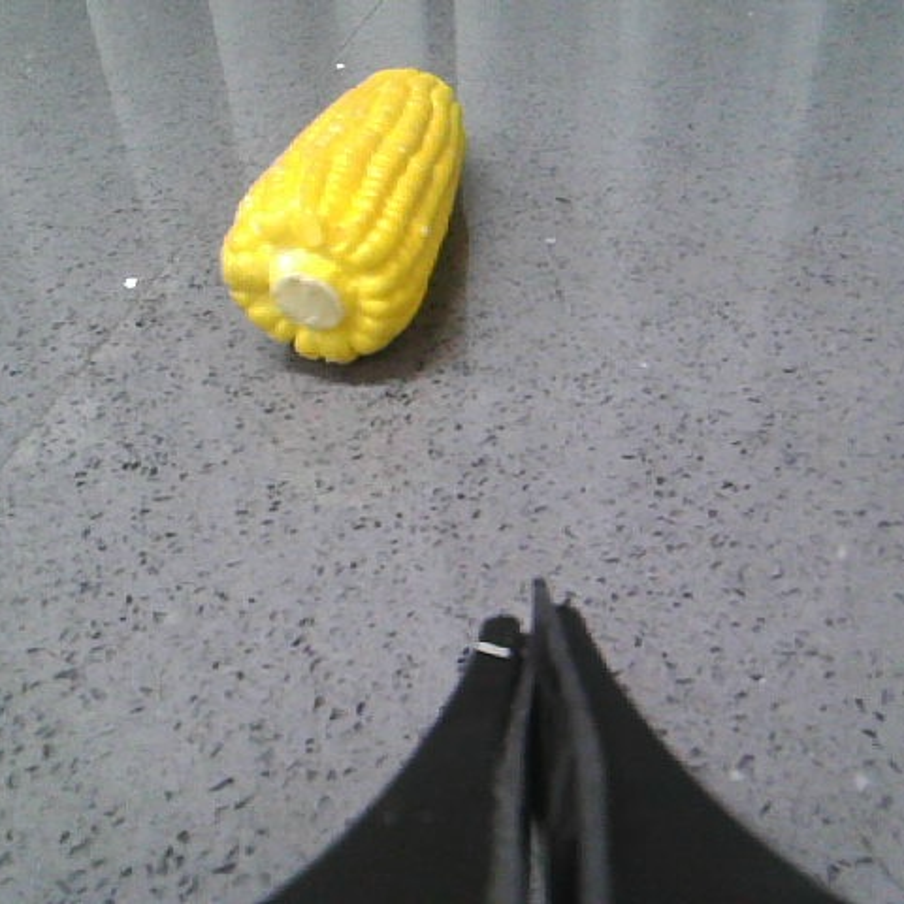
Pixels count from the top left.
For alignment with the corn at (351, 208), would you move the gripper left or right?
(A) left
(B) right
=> (A) left
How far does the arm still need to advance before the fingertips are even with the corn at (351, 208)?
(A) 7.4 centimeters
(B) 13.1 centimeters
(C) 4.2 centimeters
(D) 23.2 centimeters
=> (B) 13.1 centimeters
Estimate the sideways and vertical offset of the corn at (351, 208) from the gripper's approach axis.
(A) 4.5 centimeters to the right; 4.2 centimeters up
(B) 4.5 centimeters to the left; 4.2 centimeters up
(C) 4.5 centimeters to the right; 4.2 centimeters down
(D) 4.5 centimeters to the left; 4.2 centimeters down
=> (B) 4.5 centimeters to the left; 4.2 centimeters up
